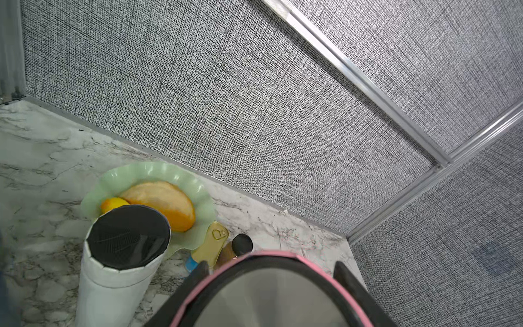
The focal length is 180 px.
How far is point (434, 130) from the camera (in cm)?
58.4
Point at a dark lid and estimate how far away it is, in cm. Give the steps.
Position in the image: (242, 242)
Opposite edges: (231, 247), (251, 240)
Size in the image = √((251 − 231)² + (247 − 240)²) = 21 px
Real size ≈ 4.3 cm
Distance = focal length × real size ÷ size in the image = 180 × 4.3 ÷ 21 = 36.9 cm
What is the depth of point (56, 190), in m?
0.342
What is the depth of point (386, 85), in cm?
50.5
